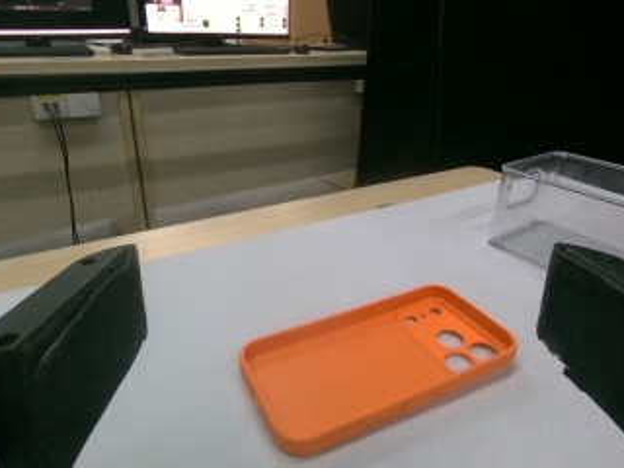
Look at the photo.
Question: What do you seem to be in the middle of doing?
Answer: Reaching to grasp a phone case

Question: Estimate depth: the case at column 381, row 363.
Answer: 0.247 m

Question: What depth does the camera see point column 429, row 39 at?
Answer: 1.314 m

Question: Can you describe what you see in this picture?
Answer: An orange phone case lies on a white-covered table between two dark gripper fingers, with a clear plastic container to the right and monitors on a desk in the background.

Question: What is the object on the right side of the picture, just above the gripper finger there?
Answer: A clear plastic container

Question: Say the depth of point column 589, row 437.
Answer: 0.211 m

